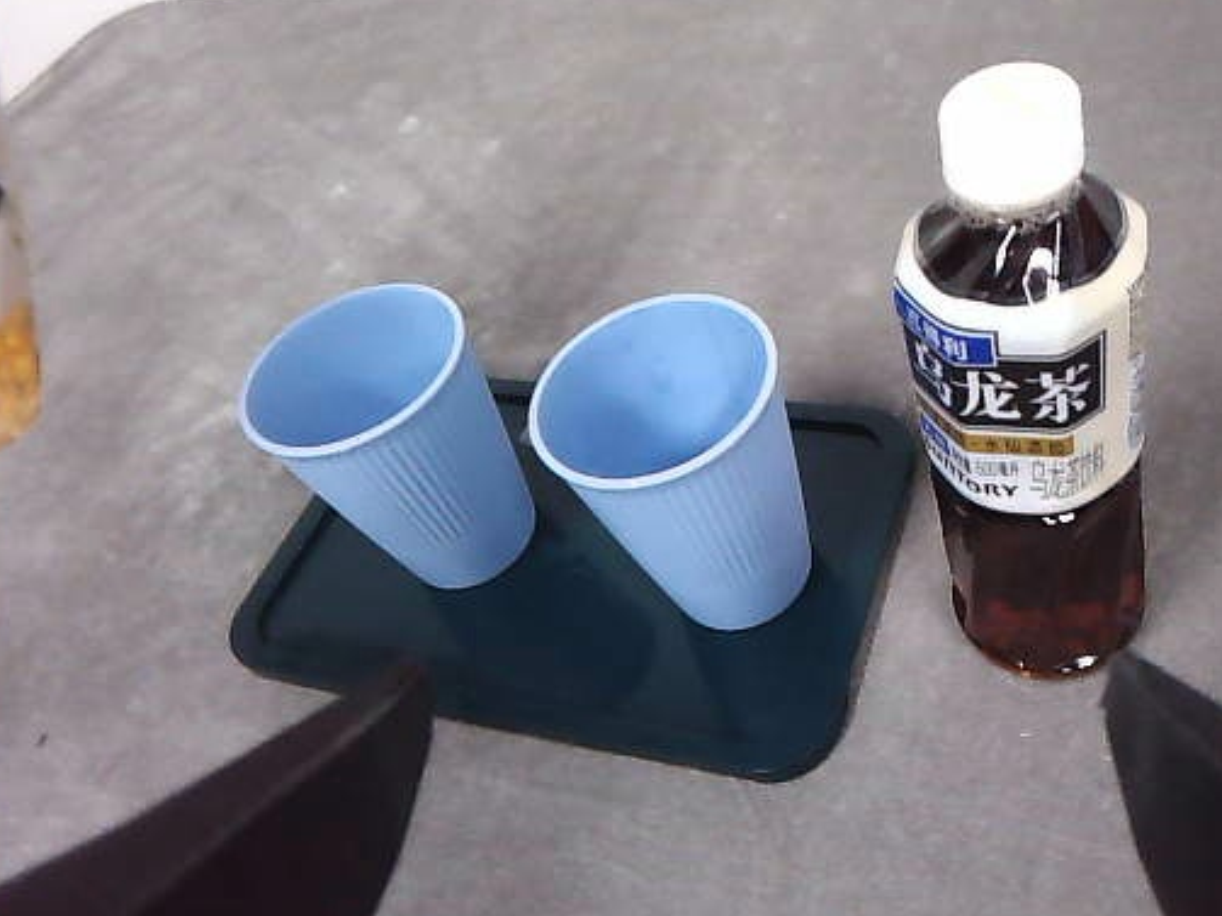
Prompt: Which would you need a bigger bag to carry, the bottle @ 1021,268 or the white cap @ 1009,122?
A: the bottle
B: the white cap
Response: A

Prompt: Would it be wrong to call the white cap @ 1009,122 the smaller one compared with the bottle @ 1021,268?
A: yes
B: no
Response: B

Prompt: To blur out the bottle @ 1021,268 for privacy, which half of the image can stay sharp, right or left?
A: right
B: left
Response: B

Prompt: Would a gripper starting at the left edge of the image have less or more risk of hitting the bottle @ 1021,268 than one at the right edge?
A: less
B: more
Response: A

